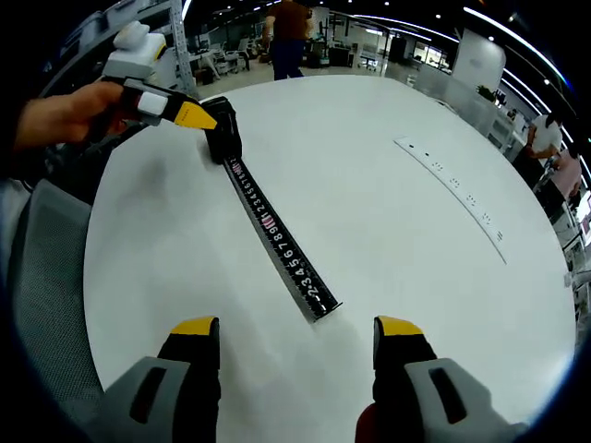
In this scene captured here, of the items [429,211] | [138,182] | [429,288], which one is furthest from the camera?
[138,182]

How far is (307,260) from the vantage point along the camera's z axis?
0.17m

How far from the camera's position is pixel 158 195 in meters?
0.23

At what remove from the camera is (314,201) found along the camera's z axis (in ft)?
0.72

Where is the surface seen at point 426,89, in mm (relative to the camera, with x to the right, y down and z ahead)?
(605, -654, 605)

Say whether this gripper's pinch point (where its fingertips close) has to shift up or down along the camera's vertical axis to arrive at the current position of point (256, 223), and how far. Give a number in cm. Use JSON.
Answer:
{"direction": "up", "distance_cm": 6.5}

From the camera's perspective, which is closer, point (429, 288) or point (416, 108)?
point (429, 288)

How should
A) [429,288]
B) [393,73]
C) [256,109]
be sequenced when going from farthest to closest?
[393,73] > [256,109] > [429,288]

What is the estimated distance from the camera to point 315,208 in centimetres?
21.6

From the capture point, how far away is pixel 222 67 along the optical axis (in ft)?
9.67

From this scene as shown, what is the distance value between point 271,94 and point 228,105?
268 millimetres

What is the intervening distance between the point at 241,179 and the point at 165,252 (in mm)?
126

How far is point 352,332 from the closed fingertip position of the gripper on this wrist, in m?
0.06

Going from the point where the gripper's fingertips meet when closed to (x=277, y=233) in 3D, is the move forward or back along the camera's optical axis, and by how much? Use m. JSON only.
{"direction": "forward", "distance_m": 0.058}

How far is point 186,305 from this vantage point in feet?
0.50

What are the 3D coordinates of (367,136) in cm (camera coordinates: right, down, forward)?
(12.1, -16.2, 30.6)

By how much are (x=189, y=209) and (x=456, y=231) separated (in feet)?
1.15

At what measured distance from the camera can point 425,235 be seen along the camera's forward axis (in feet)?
0.65

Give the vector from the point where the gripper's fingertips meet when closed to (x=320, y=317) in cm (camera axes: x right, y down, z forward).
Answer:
(1.3, 1.1, 1.8)

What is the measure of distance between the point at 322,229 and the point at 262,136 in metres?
0.20

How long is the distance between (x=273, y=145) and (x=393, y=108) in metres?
0.37

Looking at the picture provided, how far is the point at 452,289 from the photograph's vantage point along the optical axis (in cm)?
16.2

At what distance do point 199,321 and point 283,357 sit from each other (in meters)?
0.09

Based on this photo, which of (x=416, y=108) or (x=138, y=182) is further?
(x=416, y=108)

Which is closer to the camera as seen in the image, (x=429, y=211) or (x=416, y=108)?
(x=429, y=211)

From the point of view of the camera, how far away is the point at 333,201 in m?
0.22

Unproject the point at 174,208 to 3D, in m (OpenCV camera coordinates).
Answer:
(-0.158, -0.024, 0.213)
